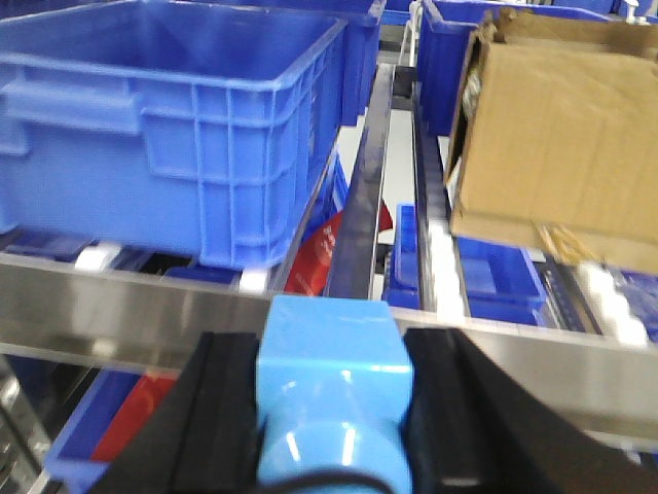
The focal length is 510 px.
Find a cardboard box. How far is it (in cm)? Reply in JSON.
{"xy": [560, 135], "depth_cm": 43.7}
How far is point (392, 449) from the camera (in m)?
0.08
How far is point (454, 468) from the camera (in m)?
0.07
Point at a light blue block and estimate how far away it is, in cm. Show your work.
Pixel: (334, 355)
Edge pixels: (256, 393), (411, 395)
Apparent size = sqrt((411 - 256)^2 + (395 - 393)^2) = 155 px
Physical size ≈ 2.7 cm
Distance = focal length * physical size / apparent size = 510 * 2.7 / 155 = 8.9 cm
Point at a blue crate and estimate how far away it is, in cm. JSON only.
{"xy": [176, 124], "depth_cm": 37.9}
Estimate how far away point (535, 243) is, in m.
0.50
